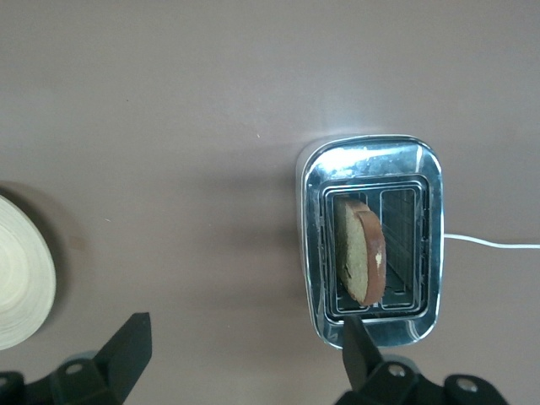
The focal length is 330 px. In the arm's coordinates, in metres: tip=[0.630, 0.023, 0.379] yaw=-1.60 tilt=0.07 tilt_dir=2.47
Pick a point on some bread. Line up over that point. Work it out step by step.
Bread: at (360, 248)
Where the gripper would land: (272, 200)
Gap right in the image ≈ 0.095 m
Gap up in the image ≈ -0.014 m
Image right, in the arm's axes = (cos(yaw), sin(yaw)) = (cos(-1.60), sin(-1.60)) = (-0.029, -1.000)
Image up, in the arm's axes = (-sin(yaw), cos(yaw)) = (1.000, -0.029)
Move = gap right * image right + gap up * image up = 0.095 * (-0.029, -1.000) + (-0.014) * (1.000, -0.029) = (-0.017, -0.095) m
Goal = tip + move = (0.630, 0.023) + (-0.017, -0.095) = (0.613, -0.072) m
Distance to move = sqrt((-0.017)^2 + (-0.095)^2) = 0.097 m
Lined up before moving (within 0.02 m)? 0.097 >= 0.02, so no
